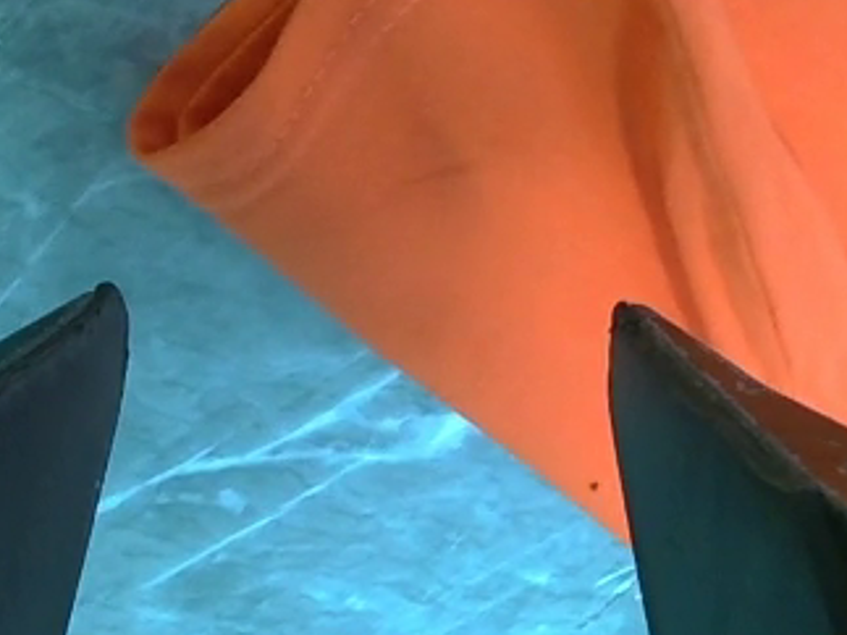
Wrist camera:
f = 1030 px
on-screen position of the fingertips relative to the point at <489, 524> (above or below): above
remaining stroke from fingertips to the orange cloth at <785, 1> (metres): 0.092
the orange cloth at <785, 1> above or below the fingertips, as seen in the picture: above
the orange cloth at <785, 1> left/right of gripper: right
